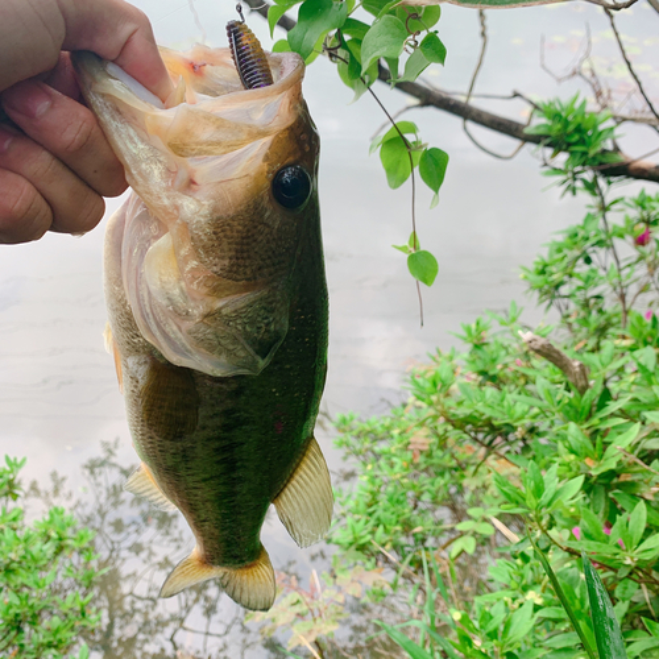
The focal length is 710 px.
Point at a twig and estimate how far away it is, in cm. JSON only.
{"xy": [413, 182], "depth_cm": 40.2}
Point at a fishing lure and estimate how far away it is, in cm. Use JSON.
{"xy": [248, 57], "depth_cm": 30.6}
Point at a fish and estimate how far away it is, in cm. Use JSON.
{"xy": [219, 305], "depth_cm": 36.1}
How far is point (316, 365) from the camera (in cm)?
41.3
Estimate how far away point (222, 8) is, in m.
0.35
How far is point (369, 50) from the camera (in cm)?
30.8
